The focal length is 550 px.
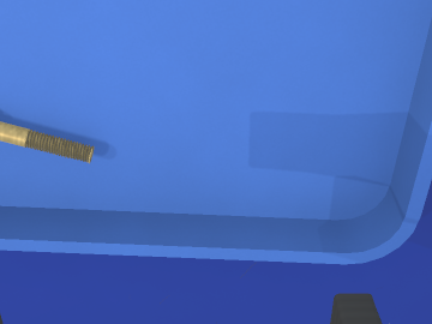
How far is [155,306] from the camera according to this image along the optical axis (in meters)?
0.216

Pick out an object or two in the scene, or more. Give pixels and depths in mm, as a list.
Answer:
- bolt [21, 137]: 167 mm
- tray [185, 95]: 167 mm

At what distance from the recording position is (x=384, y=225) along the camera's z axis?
17.8cm

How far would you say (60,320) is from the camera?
0.725ft

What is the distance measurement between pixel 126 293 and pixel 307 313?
0.072 meters

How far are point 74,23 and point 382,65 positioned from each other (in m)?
0.090

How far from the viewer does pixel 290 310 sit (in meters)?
0.216

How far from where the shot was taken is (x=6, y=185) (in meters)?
0.185

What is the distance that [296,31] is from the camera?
157 millimetres

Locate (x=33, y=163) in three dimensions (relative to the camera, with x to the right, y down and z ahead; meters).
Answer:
(-0.060, 0.001, 0.180)

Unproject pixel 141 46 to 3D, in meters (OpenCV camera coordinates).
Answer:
(-0.022, -0.034, 0.160)

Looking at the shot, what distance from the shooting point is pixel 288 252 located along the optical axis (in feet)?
0.574

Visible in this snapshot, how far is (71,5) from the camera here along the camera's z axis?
6.07 inches
